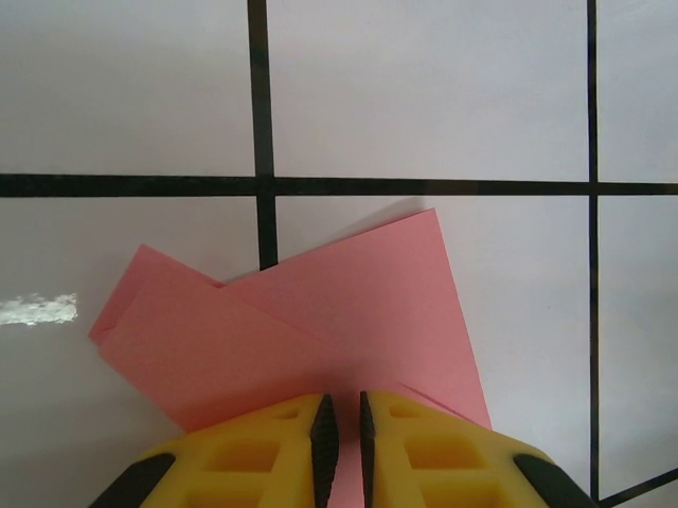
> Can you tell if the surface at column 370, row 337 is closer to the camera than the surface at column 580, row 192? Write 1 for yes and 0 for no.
1
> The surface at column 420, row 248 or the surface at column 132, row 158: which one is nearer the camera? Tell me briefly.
Should be the surface at column 132, row 158.
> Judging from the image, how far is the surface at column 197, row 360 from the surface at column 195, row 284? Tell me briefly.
Estimated: 1.5 centimetres.
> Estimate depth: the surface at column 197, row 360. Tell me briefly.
The surface at column 197, row 360 sits about 8.2 centimetres away.
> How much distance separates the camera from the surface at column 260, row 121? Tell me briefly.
Somewhere near 8.6 centimetres.
